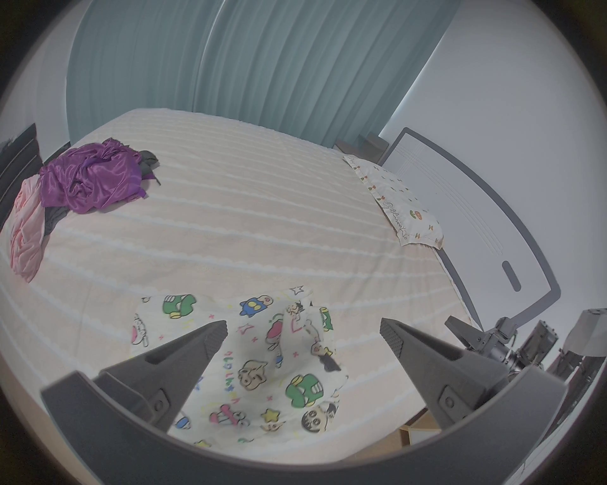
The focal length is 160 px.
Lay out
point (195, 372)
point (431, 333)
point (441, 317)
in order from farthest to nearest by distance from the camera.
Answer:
point (441, 317)
point (431, 333)
point (195, 372)

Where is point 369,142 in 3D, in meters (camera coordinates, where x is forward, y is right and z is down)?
(1.312, 0.620, -0.935)

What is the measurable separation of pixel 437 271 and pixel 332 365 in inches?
28.51

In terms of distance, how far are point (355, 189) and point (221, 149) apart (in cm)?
62.0

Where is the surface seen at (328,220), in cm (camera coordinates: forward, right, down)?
(50.1, 7.8, -7.0)

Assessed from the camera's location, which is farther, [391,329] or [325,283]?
[325,283]

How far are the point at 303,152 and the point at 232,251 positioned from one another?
756mm

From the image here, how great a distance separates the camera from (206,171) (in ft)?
1.427

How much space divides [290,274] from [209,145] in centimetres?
61.4

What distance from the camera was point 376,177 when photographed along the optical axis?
0.831 meters

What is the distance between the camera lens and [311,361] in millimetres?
190

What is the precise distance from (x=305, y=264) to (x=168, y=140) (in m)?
0.717

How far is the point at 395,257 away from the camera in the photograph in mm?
524

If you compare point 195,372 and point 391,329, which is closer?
point 195,372

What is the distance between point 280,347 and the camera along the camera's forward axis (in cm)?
20.4

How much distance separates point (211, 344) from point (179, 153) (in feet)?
2.113

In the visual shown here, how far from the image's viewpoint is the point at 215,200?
1.236ft

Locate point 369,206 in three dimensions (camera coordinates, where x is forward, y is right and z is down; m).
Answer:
(0.695, 0.300, -0.161)

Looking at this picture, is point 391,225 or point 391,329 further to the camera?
point 391,225

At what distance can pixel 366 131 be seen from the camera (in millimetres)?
1358

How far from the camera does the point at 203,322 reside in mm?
188

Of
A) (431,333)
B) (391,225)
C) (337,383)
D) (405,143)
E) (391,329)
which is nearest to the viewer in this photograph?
(391,329)

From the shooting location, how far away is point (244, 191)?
440 mm
